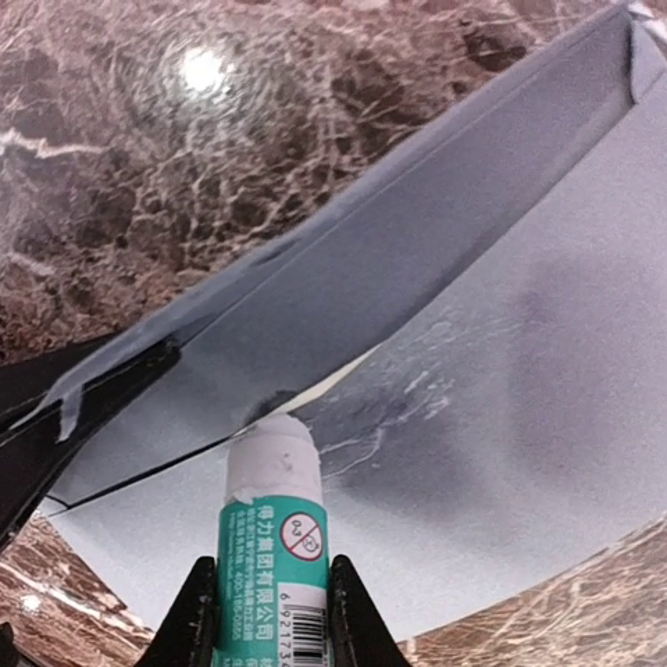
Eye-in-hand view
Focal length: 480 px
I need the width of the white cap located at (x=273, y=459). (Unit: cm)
2.0 cm, roughly.
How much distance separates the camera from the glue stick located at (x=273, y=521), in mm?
About 84 mm.
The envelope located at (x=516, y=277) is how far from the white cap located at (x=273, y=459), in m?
About 0.063 m, straight-line.
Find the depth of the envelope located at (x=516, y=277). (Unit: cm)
Depth: 8.8 cm.
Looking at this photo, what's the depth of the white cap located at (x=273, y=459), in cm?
Depth: 9.6 cm.
